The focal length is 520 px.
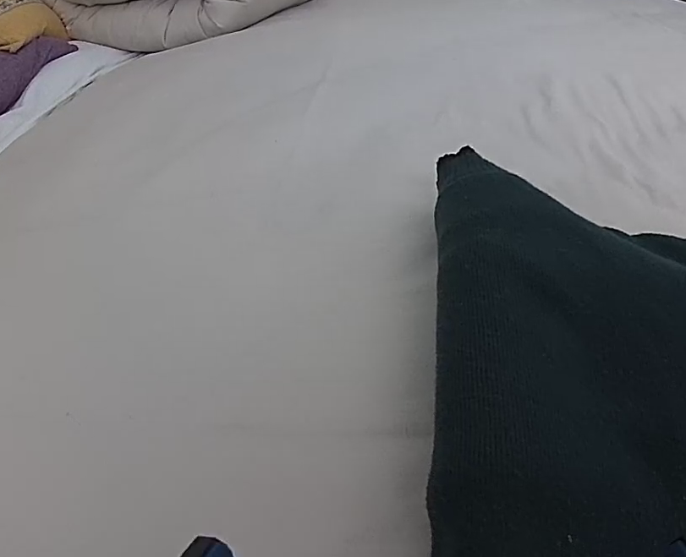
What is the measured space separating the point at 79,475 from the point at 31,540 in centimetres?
4.6

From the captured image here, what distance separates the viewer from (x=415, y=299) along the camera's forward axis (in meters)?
0.291

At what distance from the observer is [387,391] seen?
246 mm

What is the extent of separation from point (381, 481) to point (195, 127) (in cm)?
48.4

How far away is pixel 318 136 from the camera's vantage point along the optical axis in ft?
1.572

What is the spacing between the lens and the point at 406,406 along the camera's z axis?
23.7 centimetres

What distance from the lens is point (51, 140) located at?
2.310 ft

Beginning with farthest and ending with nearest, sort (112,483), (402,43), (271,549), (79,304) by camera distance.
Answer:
1. (402,43)
2. (79,304)
3. (112,483)
4. (271,549)

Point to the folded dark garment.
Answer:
(650,461)

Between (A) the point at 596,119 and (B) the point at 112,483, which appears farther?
(A) the point at 596,119

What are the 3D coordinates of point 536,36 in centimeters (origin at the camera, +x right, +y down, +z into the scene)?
(27.2, -38.7, 70.1)

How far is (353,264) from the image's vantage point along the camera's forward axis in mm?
324

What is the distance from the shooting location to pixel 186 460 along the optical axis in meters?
0.235

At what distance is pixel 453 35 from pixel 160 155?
46.4 centimetres

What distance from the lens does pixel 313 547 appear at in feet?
0.629

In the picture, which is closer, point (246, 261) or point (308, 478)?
point (308, 478)

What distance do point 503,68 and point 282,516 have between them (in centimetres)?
56.4

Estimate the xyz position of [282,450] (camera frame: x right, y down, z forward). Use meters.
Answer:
(-0.030, 0.078, 0.230)
